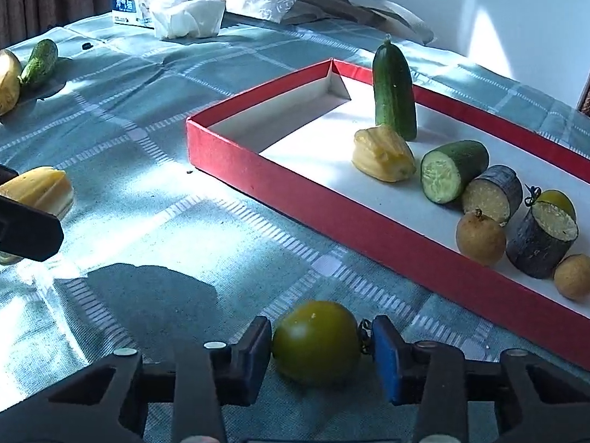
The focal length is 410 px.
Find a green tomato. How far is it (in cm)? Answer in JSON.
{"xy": [316, 346], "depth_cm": 13.0}
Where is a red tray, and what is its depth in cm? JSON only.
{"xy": [276, 141], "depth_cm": 29.8}
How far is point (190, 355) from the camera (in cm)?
8.7
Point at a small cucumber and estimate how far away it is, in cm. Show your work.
Location: (392, 79)
Opposite edges: (373, 90), (413, 88)
Apparent size = √((413 − 373)² + (90 − 88)²) = 40 px
Actual size ≈ 3.1 cm
Distance from the camera = focal length × actual size / apparent size = 410 × 3.1 / 40 = 31.8 cm
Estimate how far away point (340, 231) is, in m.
0.220
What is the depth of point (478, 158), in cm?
26.5
